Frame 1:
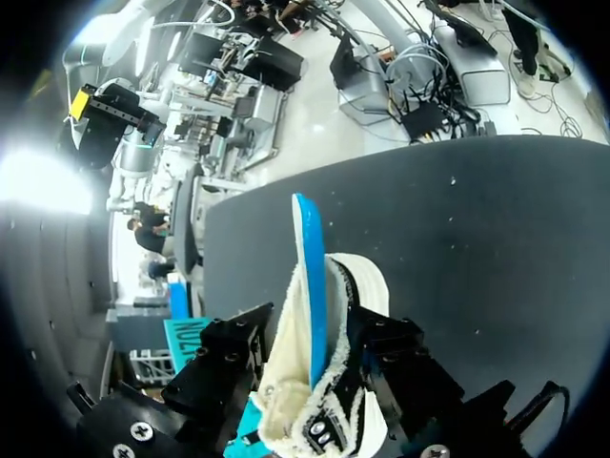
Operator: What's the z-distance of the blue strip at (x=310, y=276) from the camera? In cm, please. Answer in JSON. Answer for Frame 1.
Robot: {"answer_cm": 10.0}
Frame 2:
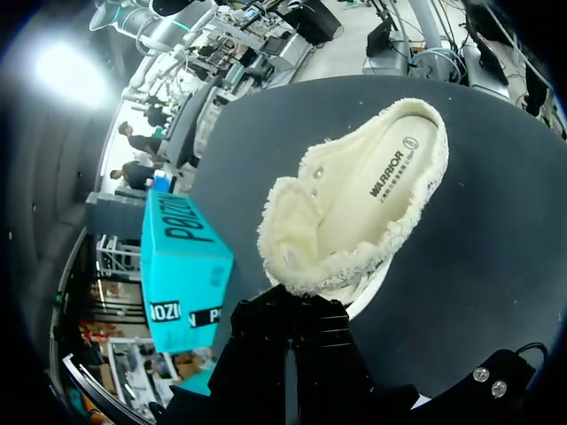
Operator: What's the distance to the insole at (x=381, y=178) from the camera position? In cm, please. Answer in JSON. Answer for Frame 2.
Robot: {"answer_cm": 14.8}
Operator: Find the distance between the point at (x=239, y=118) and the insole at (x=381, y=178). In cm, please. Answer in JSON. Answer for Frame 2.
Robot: {"answer_cm": 44.1}
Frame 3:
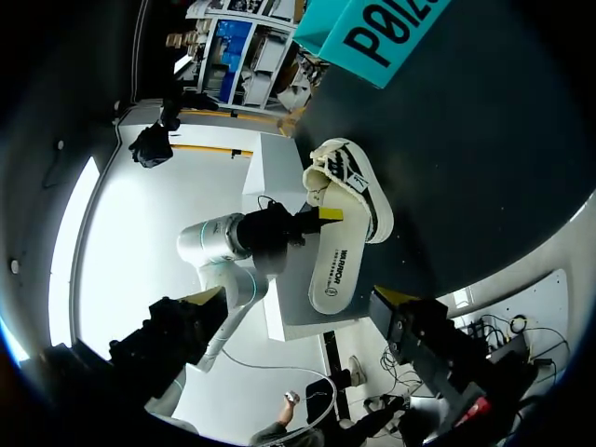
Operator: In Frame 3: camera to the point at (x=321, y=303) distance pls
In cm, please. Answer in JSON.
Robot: {"answer_cm": 25.6}
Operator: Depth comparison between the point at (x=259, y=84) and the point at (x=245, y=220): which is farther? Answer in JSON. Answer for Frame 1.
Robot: {"answer": "point at (x=259, y=84)"}
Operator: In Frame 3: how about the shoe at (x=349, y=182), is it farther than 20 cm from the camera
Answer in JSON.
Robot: {"answer": true}
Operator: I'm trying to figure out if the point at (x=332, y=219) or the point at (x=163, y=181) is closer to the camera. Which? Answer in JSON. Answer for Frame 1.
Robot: {"answer": "point at (x=332, y=219)"}
